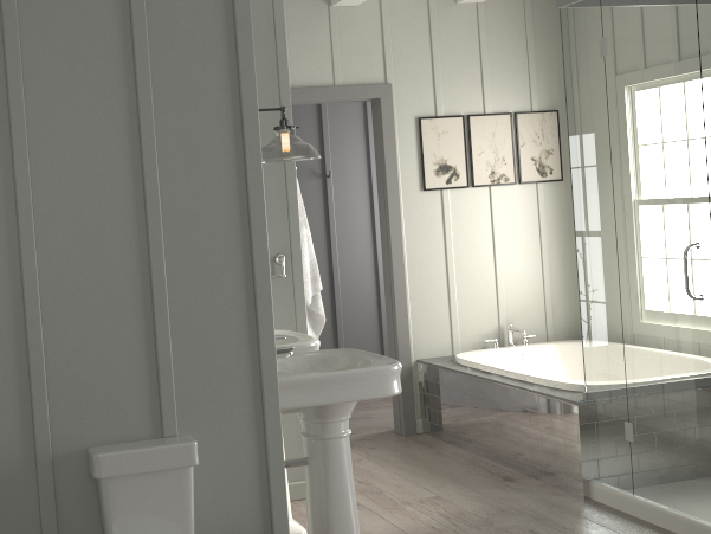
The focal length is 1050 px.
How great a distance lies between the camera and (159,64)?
3.23 metres

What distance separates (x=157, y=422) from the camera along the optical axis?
129 inches

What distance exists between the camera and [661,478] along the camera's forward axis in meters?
4.74

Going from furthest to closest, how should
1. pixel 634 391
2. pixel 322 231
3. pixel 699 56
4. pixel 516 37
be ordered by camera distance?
1. pixel 322 231
2. pixel 516 37
3. pixel 634 391
4. pixel 699 56

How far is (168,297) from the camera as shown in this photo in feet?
10.7

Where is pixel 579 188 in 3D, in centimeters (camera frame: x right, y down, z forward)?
(103, -37, 508)

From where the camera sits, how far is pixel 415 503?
17.1 ft

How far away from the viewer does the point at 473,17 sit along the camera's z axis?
680 centimetres

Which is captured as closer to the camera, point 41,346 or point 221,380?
point 41,346

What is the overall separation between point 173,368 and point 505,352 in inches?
149

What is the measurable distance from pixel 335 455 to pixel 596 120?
2.05m

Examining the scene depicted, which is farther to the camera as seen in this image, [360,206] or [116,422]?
[360,206]

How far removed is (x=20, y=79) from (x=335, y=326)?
16.5 ft

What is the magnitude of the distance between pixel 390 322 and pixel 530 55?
196 centimetres

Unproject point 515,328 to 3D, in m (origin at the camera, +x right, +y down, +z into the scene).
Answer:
(0.99, 0.38, 6.82)

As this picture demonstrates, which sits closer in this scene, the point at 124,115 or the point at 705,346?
the point at 124,115

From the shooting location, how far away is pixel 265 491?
3413mm

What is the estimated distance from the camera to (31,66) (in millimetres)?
3078

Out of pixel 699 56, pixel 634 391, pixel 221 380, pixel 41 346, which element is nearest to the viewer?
pixel 41 346

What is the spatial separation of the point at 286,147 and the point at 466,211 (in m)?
3.51

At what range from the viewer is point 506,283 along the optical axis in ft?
22.8

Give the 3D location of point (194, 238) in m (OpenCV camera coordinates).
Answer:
(-0.51, -0.09, 3.30)

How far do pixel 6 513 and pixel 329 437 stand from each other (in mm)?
1235
